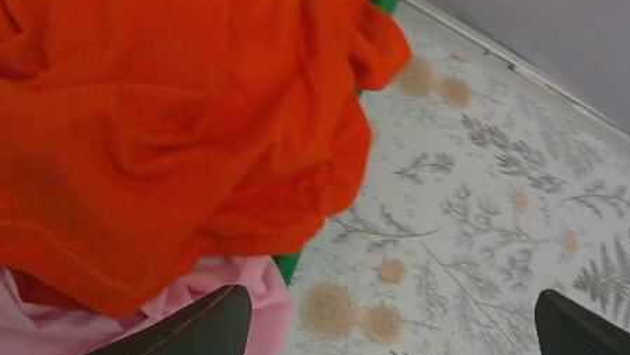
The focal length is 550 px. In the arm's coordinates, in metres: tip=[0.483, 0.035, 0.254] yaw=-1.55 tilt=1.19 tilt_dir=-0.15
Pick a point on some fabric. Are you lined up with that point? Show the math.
Fabric: pixel (9, 341)
Spot straight below the gripper: (273, 343)
Gap right in the image ≈ -0.124 m
Gap up in the image ≈ -0.002 m
Image right, in the arm's axes = (cos(yaw), sin(yaw)) = (cos(-1.55), sin(-1.55)) = (0.021, -1.000)
Image up, in the arm's axes = (-sin(yaw), cos(yaw)) = (1.000, 0.021)
Move = gap right × image right + gap up × image up = -0.124 × (0.021, -1.000) + (-0.002) × (1.000, 0.021) = (-0.005, 0.124) m
New position = tip + move = (0.483, 0.035) + (-0.005, 0.124) = (0.478, 0.159) m
Distance to move = √((-0.005)² + 0.124²) = 0.124 m
Lined up (within 0.02 m)? 0.124 ≥ 0.02, so no
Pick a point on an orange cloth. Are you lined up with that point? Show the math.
Orange cloth: pixel (166, 55)
Spot straight below the gripper: (273, 343)
Gap right in the image ≈ -0.069 m
Gap up in the image ≈ 0.119 m
Image right, in the arm's axes = (cos(yaw), sin(yaw)) = (cos(-1.55), sin(-1.55)) = (0.021, -1.000)
Image up, in the arm's axes = (-sin(yaw), cos(yaw)) = (1.000, 0.021)
Move = gap right × image right + gap up × image up = -0.069 × (0.021, -1.000) + 0.119 × (1.000, 0.021) = (0.118, 0.071) m
New position = tip + move = (0.483, 0.035) + (0.118, 0.071) = (0.601, 0.106) m
Distance to move = √(0.118² + 0.071²) = 0.138 m
Lined up (within 0.02 m)? 0.138 ≥ 0.02, so no
